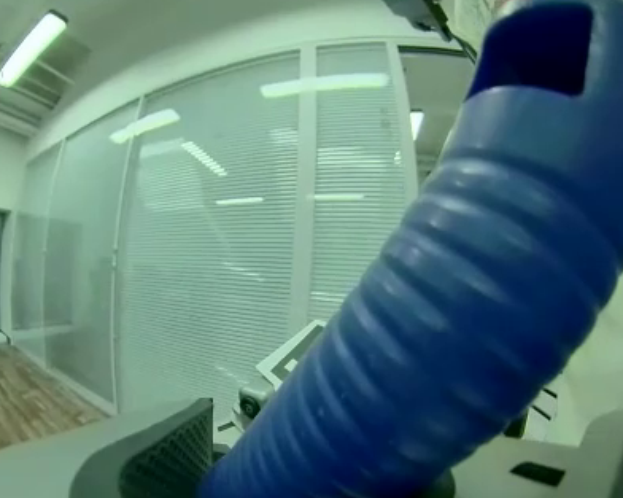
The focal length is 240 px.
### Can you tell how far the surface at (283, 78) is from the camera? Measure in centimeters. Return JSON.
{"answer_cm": 124}

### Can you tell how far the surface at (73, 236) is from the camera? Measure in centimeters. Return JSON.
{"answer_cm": 138}

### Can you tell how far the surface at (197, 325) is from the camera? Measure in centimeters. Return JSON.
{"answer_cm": 111}

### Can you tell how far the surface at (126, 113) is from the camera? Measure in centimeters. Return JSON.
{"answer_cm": 144}

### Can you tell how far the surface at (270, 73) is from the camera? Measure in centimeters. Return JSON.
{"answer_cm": 126}

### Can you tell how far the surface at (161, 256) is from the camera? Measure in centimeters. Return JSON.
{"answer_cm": 121}

